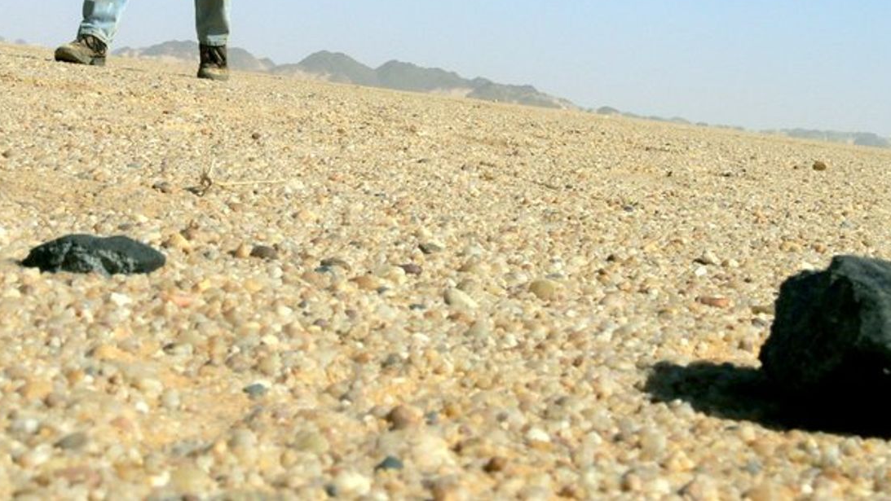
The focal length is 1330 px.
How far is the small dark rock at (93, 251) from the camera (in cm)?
251.4
